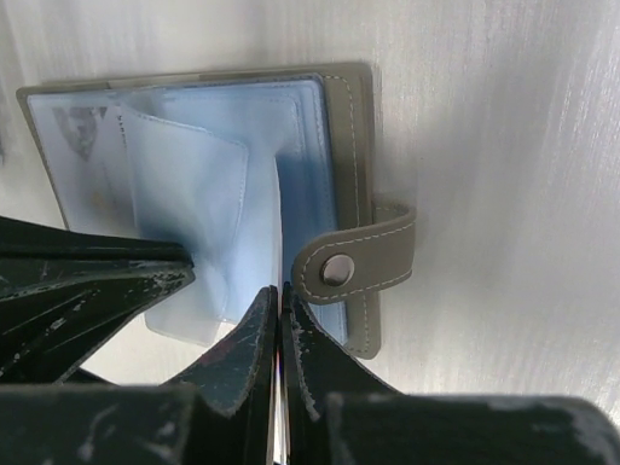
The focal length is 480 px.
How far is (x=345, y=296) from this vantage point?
0.14 metres

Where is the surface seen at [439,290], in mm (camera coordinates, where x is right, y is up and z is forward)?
(41, -18, 152)

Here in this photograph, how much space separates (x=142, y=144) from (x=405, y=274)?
10.4 cm

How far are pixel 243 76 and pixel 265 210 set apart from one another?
44 mm

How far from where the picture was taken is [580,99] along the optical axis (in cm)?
11.3

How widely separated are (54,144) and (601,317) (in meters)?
0.21

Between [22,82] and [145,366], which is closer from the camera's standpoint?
[22,82]

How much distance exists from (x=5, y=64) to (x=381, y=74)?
17.9cm

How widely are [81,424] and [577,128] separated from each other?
0.403 ft

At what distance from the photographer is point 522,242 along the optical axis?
0.13 meters

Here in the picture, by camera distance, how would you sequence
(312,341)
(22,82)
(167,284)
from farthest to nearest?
1. (22,82)
2. (167,284)
3. (312,341)

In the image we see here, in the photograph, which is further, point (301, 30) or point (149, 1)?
point (149, 1)

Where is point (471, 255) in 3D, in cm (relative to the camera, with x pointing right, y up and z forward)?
(4.8, -0.7, 14.2)

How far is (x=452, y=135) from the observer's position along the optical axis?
13.0 centimetres

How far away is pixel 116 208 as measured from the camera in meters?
0.20

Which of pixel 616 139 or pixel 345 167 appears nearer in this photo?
pixel 616 139

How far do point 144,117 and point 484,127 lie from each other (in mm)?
113

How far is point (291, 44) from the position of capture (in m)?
0.14

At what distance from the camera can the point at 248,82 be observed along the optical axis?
5.77 inches

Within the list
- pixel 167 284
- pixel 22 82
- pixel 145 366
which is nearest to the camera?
pixel 167 284

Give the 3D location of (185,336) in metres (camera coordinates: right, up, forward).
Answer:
(-0.056, -0.047, 0.212)

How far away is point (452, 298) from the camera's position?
15.1 centimetres

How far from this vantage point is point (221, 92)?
0.492 ft
